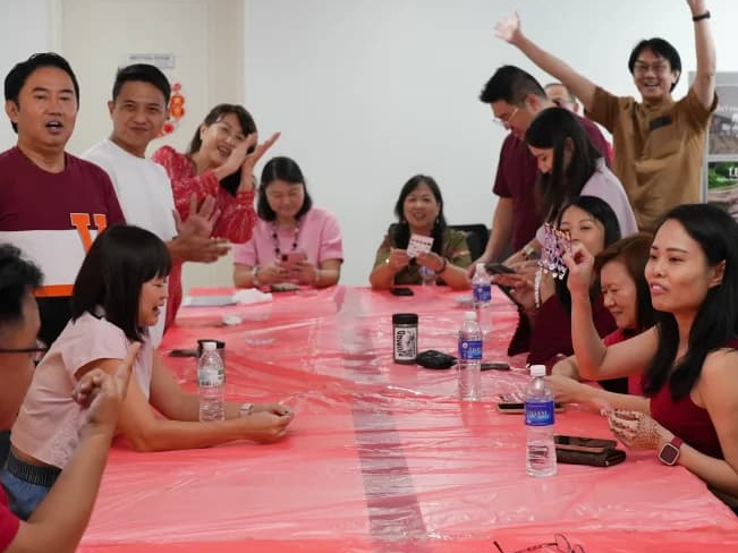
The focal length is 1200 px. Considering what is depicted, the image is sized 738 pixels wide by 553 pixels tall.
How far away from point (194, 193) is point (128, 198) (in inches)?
20.5

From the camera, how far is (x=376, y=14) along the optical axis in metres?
7.32

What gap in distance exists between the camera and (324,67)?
7348mm

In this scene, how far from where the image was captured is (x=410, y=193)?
5.16 meters

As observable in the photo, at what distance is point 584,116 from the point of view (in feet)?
19.8

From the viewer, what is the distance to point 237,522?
2.13m

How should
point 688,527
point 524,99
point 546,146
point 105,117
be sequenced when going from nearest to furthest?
point 688,527
point 546,146
point 524,99
point 105,117

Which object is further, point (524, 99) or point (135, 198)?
point (524, 99)

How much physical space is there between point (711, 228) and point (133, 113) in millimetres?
1979

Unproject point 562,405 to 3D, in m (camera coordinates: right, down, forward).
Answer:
(0.48, 0.32, 2.99)

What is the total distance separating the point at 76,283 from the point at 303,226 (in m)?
2.78

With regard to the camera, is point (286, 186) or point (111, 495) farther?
point (286, 186)

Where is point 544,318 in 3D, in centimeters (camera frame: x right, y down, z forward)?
(50, 12, 343)

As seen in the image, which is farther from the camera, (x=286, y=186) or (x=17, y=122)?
(x=286, y=186)

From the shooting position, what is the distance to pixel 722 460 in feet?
8.18

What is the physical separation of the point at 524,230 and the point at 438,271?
0.40m

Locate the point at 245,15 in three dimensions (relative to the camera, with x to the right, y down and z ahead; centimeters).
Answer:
(-75, -159, 725)

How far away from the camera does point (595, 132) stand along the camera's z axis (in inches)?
183

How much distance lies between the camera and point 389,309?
4631 mm

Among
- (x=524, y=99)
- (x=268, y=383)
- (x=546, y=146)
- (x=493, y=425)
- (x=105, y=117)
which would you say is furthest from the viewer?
(x=105, y=117)

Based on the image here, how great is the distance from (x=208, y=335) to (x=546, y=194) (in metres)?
1.26

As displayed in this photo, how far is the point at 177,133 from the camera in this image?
24.4 ft

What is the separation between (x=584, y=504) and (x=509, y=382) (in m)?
1.11
